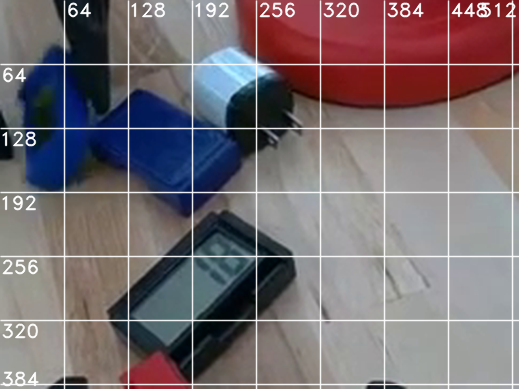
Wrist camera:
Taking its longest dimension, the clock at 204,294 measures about 0.062 metres.
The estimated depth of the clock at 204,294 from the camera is 0.250 metres.
